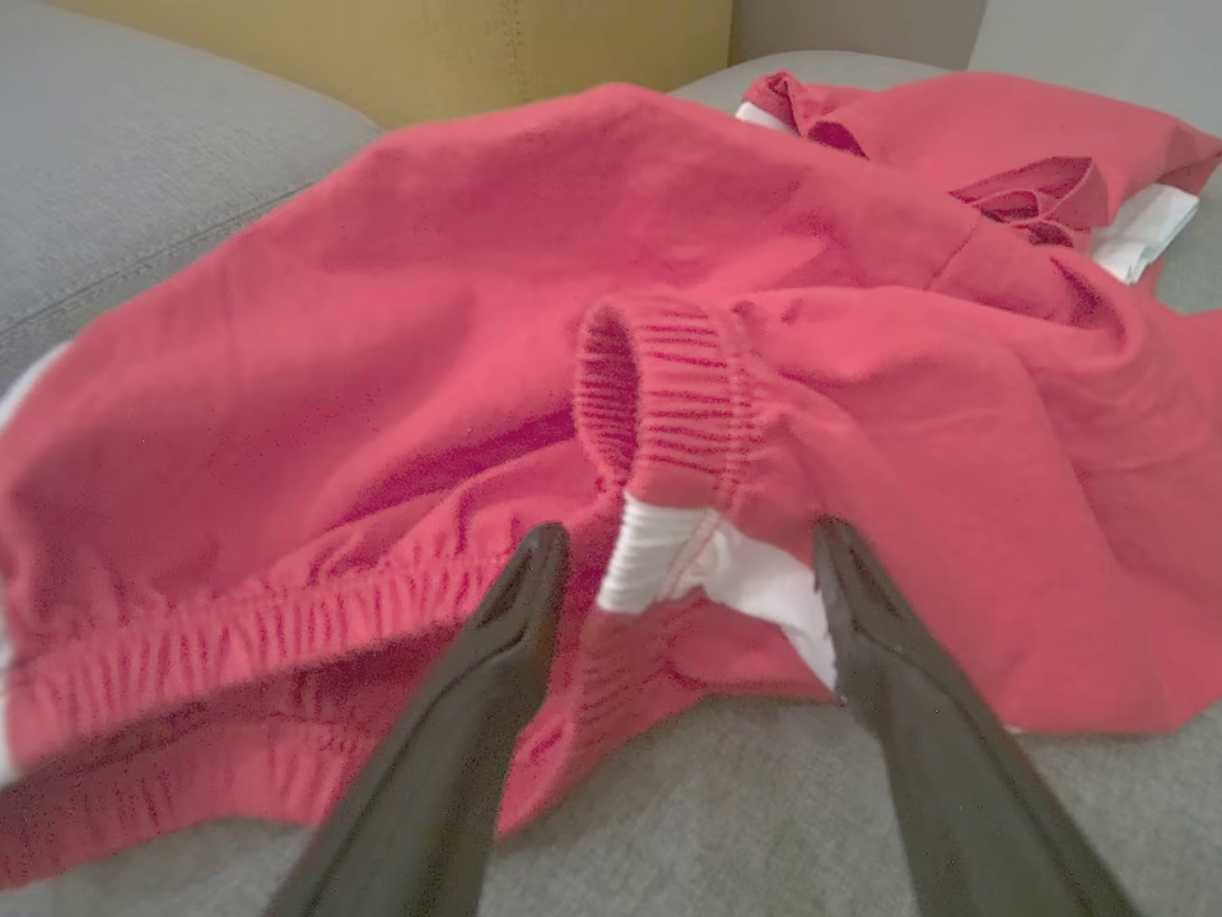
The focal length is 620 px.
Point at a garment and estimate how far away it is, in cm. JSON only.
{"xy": [626, 320], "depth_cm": 10.0}
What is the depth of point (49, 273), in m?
0.31
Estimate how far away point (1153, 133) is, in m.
0.26
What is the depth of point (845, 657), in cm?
8.4
